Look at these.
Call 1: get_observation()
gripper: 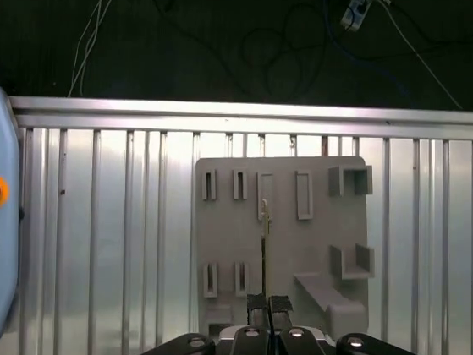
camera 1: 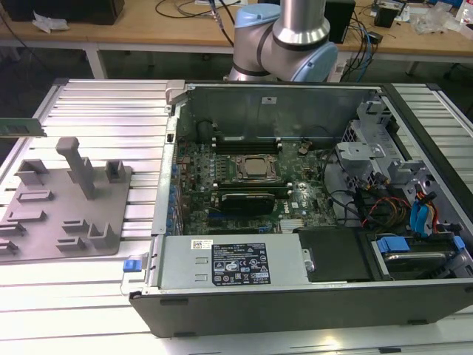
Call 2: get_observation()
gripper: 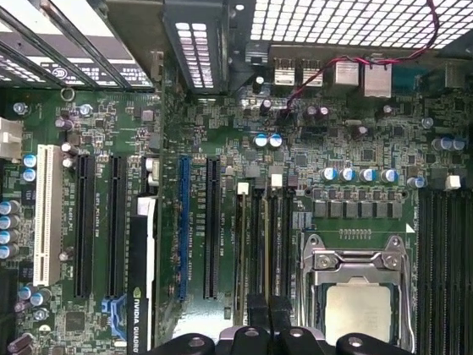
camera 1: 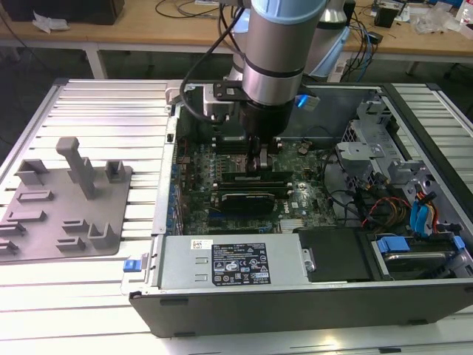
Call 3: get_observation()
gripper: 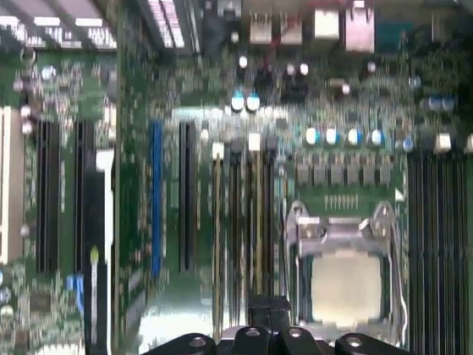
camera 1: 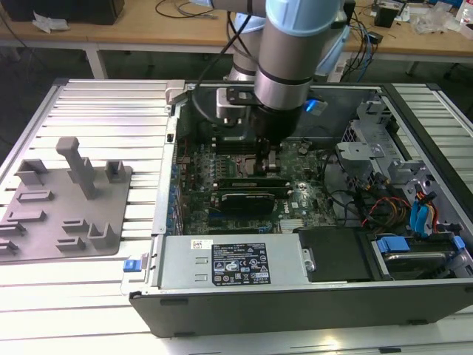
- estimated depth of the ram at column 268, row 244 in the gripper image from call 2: 21.4 centimeters
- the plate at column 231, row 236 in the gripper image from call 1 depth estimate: 40.1 centimeters
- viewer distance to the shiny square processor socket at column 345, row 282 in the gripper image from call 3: 20.0 centimeters
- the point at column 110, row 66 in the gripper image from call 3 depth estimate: 20.7 centimeters
